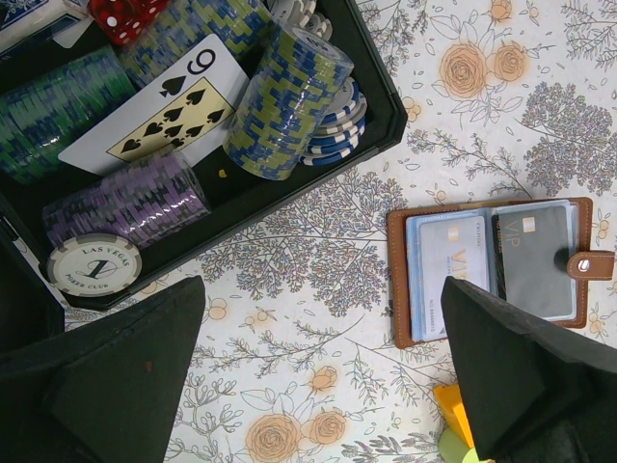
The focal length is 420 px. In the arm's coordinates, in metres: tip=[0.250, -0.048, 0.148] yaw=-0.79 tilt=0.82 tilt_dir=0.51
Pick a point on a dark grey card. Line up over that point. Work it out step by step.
Dark grey card: at (532, 229)
Going straight down, the gripper lands at: (271, 246)
Error right in the image ≈ 0.192 m
Error up in the image ≈ 0.010 m
Image right, in the arm's axes = (cos(yaw), sin(yaw)) = (cos(-0.79), sin(-0.79)) = (0.704, -0.710)
Image up, in the arm's axes = (-sin(yaw), cos(yaw)) = (0.710, 0.704)
Move = error right * image right + error up * image up = 0.192 * (0.704, -0.710) + 0.010 * (0.710, 0.704) = (0.142, -0.129) m
Goal = tip + move = (0.250, -0.048) + (0.142, -0.129) = (0.392, -0.177) m
Length of the move = sqrt(0.142^2 + (-0.129)^2) = 0.192 m
Lined up before moving (within 0.02 m)? 0.192 >= 0.02, so no
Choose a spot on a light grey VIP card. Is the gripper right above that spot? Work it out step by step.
Light grey VIP card: at (453, 238)
Going straight down, the gripper lands at: (271, 246)
Error right in the image ≈ 0.134 m
Error up in the image ≈ 0.003 m
Image right, in the arm's axes = (cos(yaw), sin(yaw)) = (cos(-0.79), sin(-0.79)) = (0.704, -0.710)
Image up, in the arm's axes = (-sin(yaw), cos(yaw)) = (0.710, 0.704)
Move = error right * image right + error up * image up = 0.134 * (0.704, -0.710) + 0.003 * (0.710, 0.704) = (0.096, -0.093) m
Goal = tip + move = (0.250, -0.048) + (0.096, -0.093) = (0.346, -0.141) m
Length of the move = sqrt(0.096^2 + (-0.093)^2) = 0.134 m
Lined up (within 0.02 m)? 0.134 >= 0.02, so no
